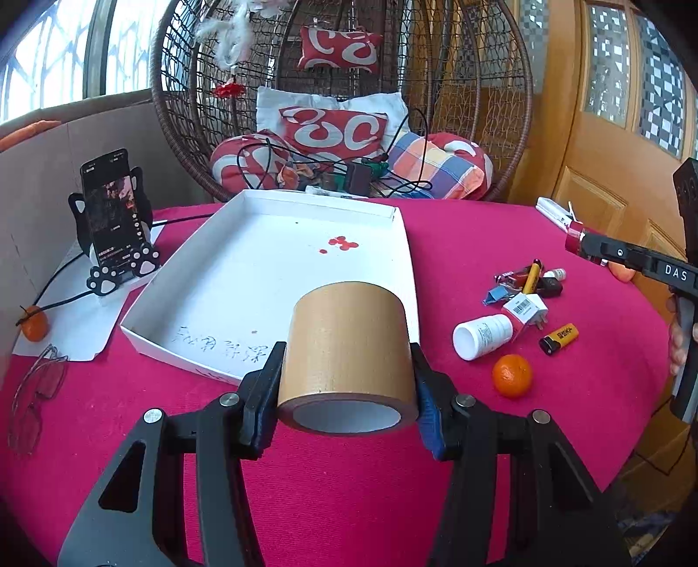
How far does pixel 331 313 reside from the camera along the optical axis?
0.313 ft

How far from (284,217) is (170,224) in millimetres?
200

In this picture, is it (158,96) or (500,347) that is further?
(158,96)

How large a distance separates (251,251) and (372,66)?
0.933 m

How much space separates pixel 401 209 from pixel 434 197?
16.5 cm

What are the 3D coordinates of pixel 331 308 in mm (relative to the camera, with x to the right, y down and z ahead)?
(-5, 8, 97)

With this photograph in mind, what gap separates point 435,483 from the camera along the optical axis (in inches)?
5.74

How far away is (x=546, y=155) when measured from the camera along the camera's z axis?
581 millimetres

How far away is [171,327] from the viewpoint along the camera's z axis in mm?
223

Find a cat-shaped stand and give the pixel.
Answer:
(104, 281)

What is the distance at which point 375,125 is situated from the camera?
82.9 centimetres

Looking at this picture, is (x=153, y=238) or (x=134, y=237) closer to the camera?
(x=134, y=237)

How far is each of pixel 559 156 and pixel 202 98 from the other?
1045 mm

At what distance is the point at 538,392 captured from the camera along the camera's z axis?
0.204 metres

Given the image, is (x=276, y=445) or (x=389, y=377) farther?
(x=276, y=445)

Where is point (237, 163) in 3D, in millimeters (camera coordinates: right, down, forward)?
(-199, -224, 432)

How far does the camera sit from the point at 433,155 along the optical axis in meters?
0.625

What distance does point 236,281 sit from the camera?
0.940ft
